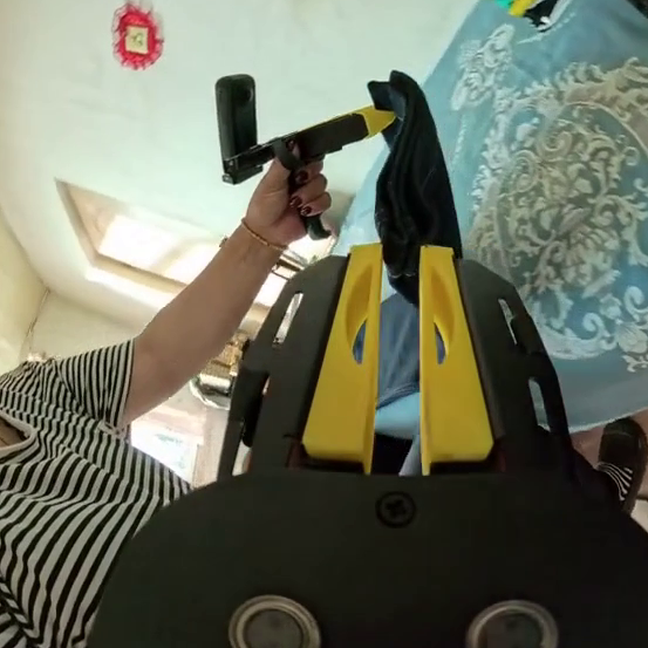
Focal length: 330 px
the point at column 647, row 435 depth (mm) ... 672
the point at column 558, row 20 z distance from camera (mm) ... 381
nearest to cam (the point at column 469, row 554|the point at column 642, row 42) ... point at column 469, row 554
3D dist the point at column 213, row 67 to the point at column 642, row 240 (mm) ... 1732
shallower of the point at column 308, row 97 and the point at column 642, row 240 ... point at column 642, row 240
